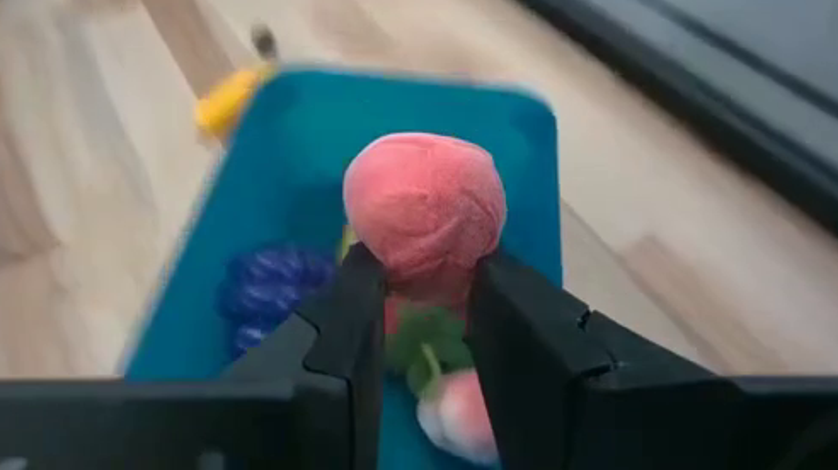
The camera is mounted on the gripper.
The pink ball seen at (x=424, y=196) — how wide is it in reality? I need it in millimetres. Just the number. 30
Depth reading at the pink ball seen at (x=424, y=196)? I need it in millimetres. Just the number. 99
